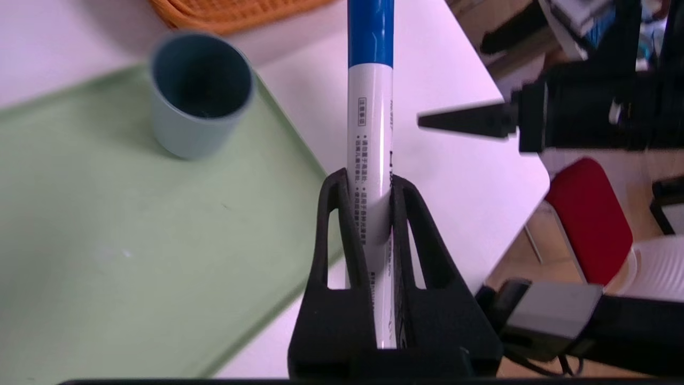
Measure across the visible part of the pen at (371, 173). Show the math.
Actual size ≈ 1.4 cm
Edge pixels: (347, 174), (390, 173)
Size in the image = √((390 - 347)² + (174 - 173)²) = 43 px
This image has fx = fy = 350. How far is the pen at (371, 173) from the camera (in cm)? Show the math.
Distance from the camera = focal length × actual size / size in the image = 350 × 1.4 / 43 = 11.4 cm
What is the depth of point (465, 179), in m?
0.506
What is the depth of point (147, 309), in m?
0.284
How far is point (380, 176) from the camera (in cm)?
11.3
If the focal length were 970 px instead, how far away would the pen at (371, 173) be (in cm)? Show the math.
Distance from the camera = focal length × actual size / size in the image = 970 × 1.4 / 43 = 31.6 cm
